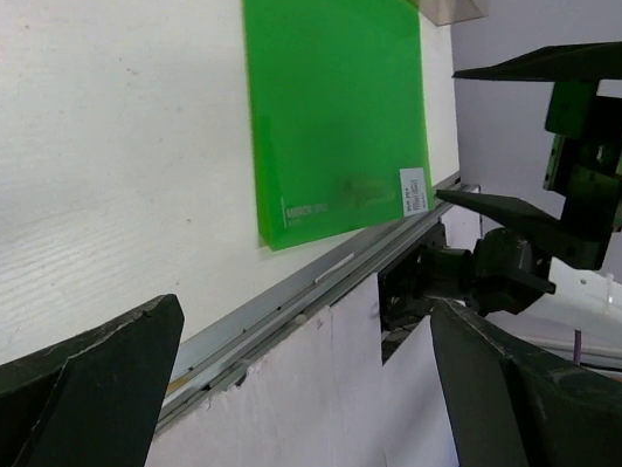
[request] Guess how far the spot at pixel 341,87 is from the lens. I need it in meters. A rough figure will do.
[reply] 0.42
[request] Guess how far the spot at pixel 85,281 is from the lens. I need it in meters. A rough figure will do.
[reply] 0.23
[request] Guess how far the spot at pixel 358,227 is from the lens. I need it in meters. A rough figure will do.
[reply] 0.43
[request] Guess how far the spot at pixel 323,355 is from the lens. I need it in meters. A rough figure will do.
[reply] 0.40
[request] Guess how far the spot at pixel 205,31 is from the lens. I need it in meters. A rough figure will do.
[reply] 0.29
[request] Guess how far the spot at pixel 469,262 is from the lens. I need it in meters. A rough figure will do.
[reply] 0.52
